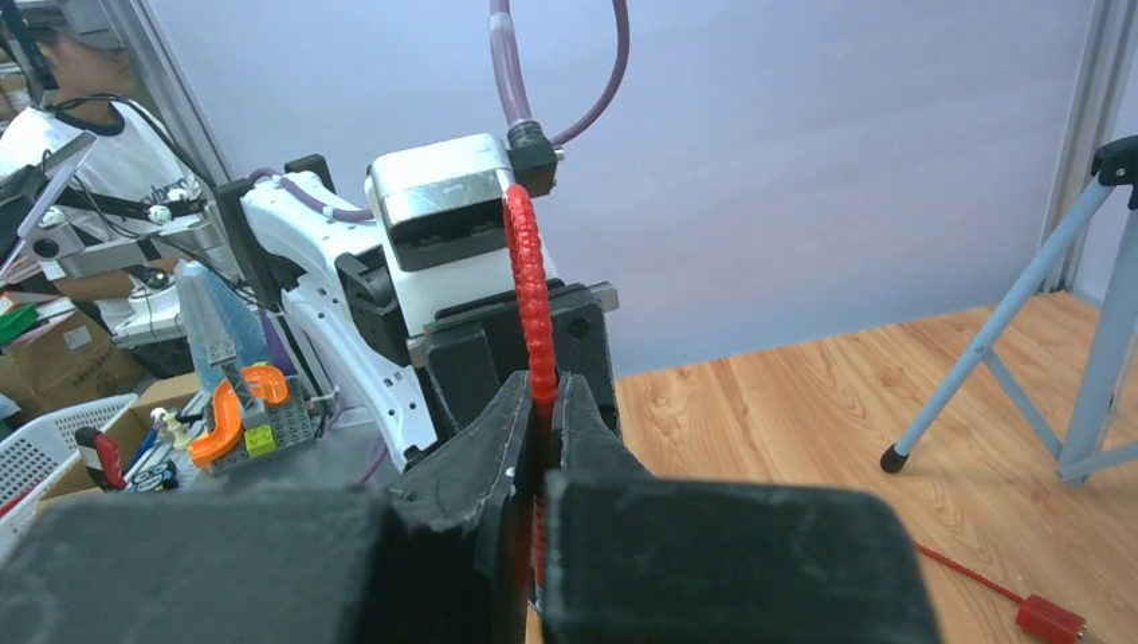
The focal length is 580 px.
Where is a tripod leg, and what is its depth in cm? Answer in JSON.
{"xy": [1097, 193], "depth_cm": 37.0}
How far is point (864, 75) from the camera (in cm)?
65.3
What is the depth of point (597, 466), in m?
0.09
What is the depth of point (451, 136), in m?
0.67
